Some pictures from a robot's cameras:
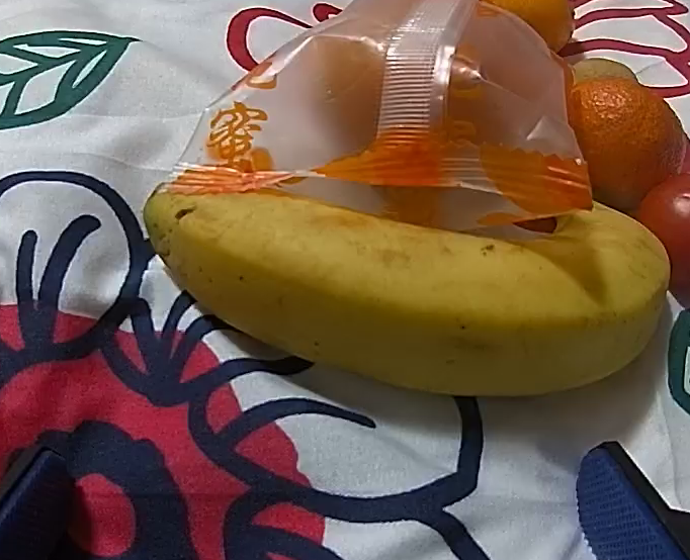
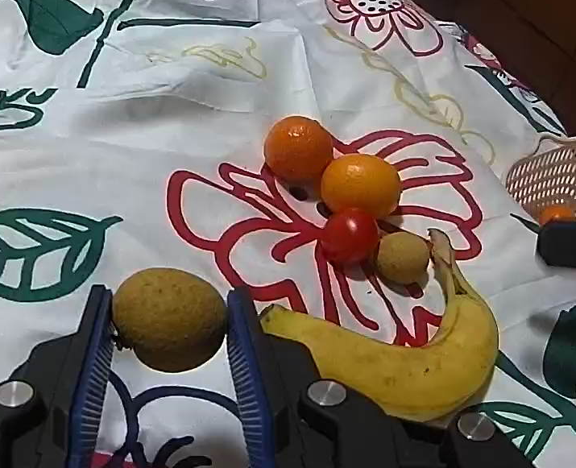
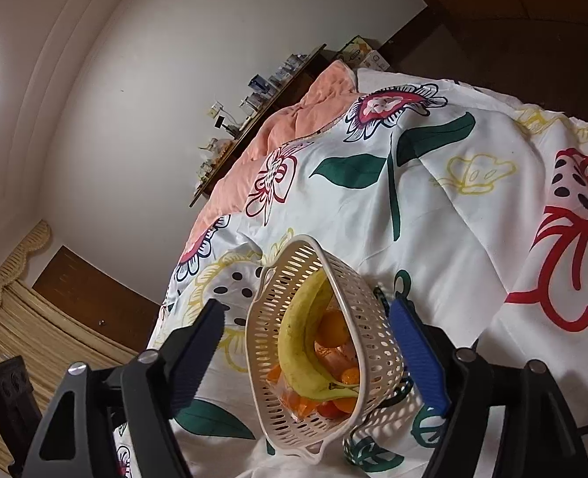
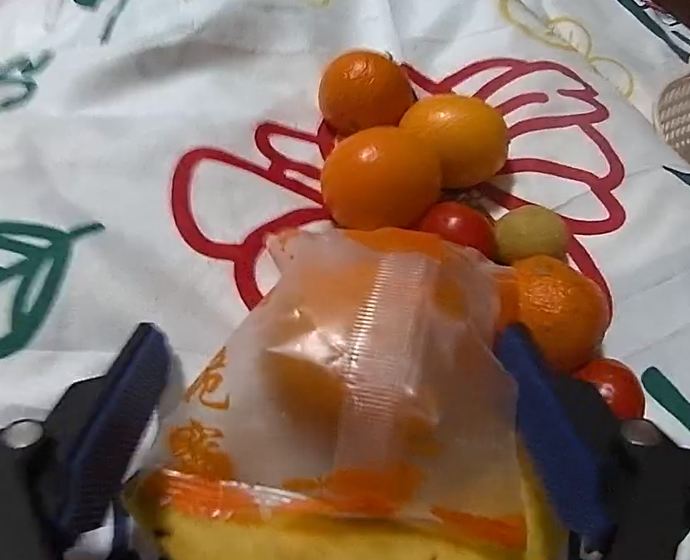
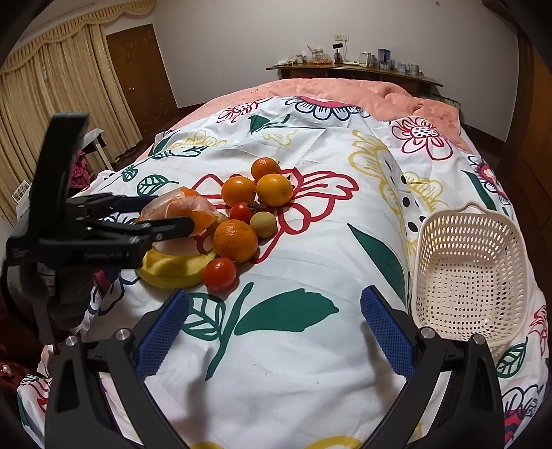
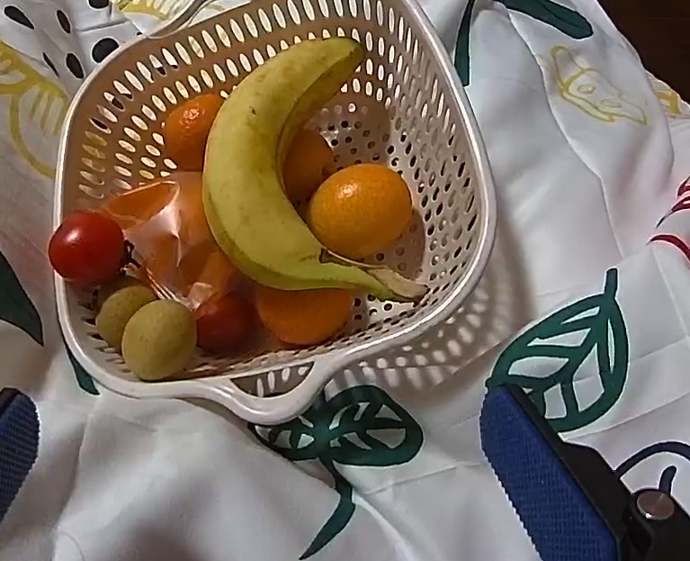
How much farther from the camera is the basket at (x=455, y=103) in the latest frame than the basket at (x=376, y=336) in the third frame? 0.030 m
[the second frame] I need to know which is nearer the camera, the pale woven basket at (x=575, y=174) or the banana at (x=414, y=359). the banana
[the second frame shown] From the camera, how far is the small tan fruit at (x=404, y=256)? 0.247 m
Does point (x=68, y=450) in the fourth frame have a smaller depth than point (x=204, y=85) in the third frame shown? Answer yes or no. yes
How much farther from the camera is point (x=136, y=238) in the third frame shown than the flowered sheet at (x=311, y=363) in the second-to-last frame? 3.179 m
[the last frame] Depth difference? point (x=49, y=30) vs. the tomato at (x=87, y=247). 0.075 m
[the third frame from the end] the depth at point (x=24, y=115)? 0.163 m
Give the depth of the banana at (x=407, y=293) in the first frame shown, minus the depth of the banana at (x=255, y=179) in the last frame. -0.097 m
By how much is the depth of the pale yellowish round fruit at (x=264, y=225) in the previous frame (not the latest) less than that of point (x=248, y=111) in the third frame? 2.161 m
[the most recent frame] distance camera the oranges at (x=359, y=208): 0.222 m
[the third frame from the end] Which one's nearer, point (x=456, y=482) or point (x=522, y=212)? point (x=456, y=482)
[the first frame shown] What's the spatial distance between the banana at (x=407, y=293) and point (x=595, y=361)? 0.040 m
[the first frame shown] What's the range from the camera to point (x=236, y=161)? 0.122 m
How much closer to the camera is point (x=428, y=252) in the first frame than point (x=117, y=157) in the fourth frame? 0.058 m
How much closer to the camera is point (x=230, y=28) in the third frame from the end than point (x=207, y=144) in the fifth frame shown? 0.366 m
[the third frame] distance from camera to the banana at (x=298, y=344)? 0.211 m
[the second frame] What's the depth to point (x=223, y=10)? 0.464 m
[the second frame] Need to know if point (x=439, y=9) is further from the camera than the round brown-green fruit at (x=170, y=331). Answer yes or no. yes
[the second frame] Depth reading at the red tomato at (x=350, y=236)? 0.245 m
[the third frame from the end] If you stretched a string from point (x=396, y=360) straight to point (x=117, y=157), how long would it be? 0.124 m
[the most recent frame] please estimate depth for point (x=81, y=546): 0.122 m
